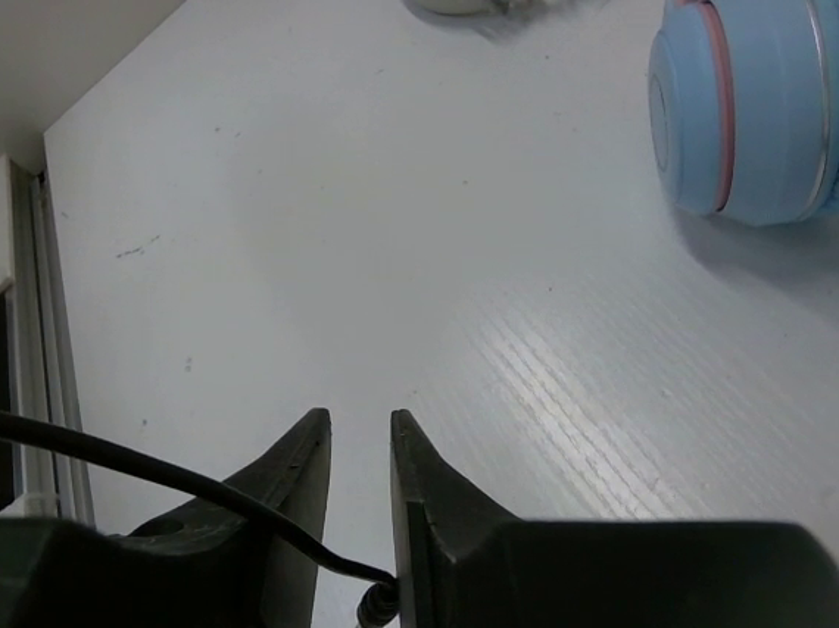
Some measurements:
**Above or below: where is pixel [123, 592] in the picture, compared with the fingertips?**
below

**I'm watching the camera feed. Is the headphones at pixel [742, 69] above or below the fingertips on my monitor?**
above

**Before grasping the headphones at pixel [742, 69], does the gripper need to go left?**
no

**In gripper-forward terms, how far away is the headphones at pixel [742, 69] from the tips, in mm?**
81

